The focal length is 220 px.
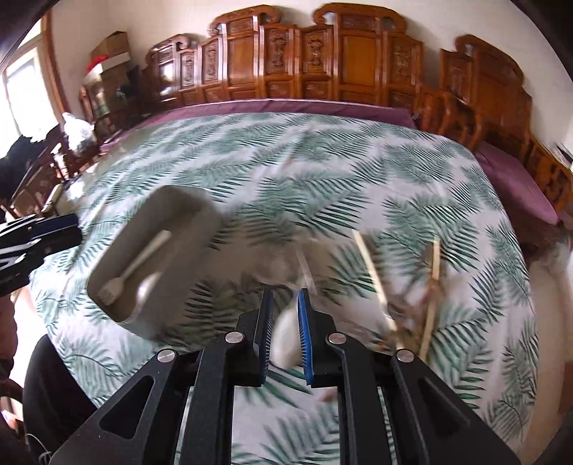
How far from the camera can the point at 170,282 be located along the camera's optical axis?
21.9 cm

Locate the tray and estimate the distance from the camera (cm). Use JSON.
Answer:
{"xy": [168, 211], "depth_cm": 32.9}

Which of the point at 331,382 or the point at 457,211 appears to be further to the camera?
the point at 457,211

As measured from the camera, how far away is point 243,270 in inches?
10.31

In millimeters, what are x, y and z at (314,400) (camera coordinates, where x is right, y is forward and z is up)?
(27, 164, -147)

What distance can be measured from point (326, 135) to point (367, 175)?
182 millimetres

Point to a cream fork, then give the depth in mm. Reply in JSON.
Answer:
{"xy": [118, 283], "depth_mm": 247}

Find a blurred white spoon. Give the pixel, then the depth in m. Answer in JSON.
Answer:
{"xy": [285, 343], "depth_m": 0.191}

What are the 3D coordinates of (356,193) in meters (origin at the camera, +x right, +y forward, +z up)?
(0.114, 0.335, 0.077)

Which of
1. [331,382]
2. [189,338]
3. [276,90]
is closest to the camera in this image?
[331,382]

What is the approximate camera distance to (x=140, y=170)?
474 millimetres

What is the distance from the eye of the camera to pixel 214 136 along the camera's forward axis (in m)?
0.53

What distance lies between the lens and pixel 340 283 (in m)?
0.24

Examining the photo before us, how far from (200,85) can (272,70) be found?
1.820 ft

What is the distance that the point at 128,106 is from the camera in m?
1.17

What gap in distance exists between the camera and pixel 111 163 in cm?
56.4

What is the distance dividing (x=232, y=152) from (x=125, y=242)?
30.0 cm

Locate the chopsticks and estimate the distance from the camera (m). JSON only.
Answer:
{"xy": [372, 275], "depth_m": 0.239}

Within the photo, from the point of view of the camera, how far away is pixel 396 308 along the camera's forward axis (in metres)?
0.21

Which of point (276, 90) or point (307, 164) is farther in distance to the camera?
point (276, 90)

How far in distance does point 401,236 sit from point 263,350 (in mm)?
263
